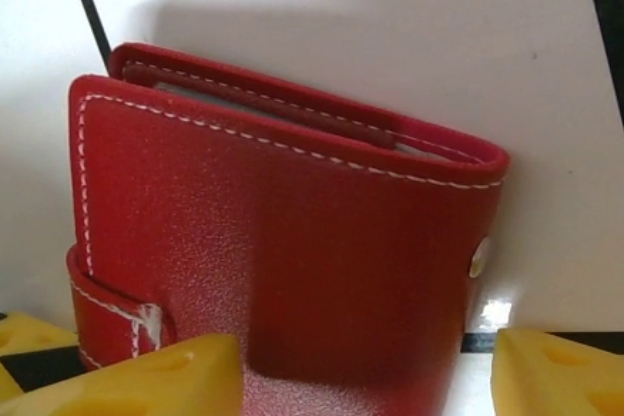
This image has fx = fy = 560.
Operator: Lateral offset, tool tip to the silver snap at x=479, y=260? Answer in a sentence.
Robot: The off-center distance of the silver snap at x=479, y=260 from the gripper centerline is 1.8 cm right.
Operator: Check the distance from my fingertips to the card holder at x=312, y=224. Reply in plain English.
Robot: Straight-line range from the fingertips to the card holder: 2.7 cm.
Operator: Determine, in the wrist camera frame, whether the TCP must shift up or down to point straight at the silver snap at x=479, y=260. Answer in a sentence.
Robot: In this camera frame, the fingers aim at the silver snap at x=479, y=260 once they move up.
